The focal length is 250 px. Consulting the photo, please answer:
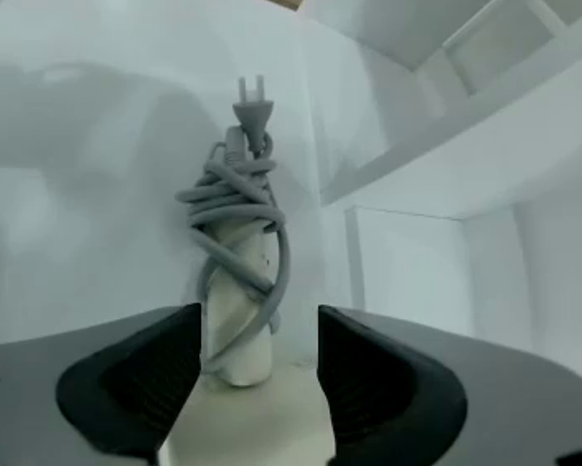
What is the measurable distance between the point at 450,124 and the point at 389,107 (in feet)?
0.671

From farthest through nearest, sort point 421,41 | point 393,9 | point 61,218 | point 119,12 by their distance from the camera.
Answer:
point 421,41
point 393,9
point 119,12
point 61,218

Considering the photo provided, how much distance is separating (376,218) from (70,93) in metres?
0.287

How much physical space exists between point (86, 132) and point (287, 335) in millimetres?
209

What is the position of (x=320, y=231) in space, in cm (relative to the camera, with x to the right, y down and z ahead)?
(2.4, -0.1, 20.6)

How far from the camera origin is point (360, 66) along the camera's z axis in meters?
0.281

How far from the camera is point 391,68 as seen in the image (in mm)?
318

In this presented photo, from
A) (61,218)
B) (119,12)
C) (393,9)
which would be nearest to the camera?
(61,218)

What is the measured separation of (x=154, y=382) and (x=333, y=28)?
404 millimetres

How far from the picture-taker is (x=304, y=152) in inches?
8.49

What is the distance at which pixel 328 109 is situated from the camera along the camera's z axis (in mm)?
236

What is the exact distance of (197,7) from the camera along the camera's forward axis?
196 millimetres

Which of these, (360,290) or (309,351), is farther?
(360,290)

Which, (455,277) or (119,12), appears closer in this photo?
(119,12)

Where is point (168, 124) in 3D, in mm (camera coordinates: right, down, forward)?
(-94, -83, 166)

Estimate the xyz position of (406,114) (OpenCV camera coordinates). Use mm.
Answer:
(158, -153, 297)

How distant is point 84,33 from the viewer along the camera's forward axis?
0.444 ft

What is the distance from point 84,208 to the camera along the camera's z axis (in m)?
0.131

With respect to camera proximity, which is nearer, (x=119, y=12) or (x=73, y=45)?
(x=73, y=45)

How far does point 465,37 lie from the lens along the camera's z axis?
0.898 feet

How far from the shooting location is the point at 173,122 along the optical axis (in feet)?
0.551

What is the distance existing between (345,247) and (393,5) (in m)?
0.320

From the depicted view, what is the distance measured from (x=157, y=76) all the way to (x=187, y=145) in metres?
0.074
